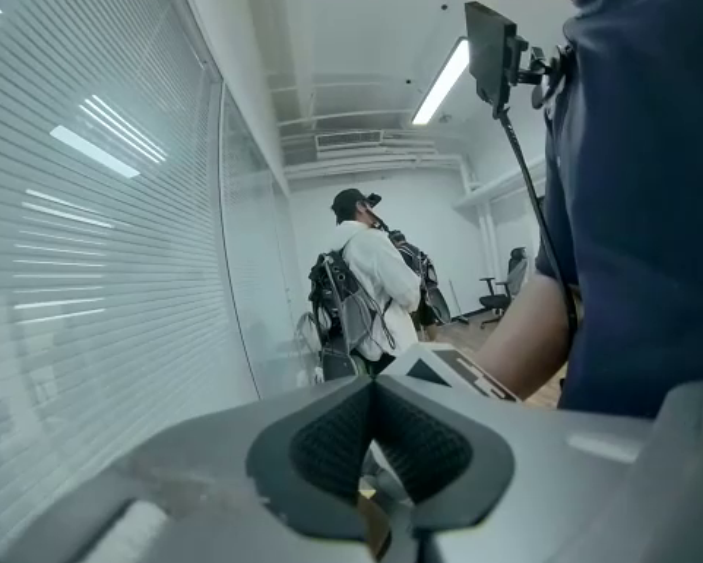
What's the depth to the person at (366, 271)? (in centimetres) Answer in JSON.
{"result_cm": 91.4}
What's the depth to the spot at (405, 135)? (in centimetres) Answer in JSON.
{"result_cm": 290.0}
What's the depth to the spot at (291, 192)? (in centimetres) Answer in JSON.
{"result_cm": 315.4}
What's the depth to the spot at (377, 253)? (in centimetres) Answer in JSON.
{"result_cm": 90.3}
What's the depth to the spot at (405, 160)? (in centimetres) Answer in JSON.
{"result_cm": 295.0}
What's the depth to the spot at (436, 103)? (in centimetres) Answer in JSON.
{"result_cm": 177.1}
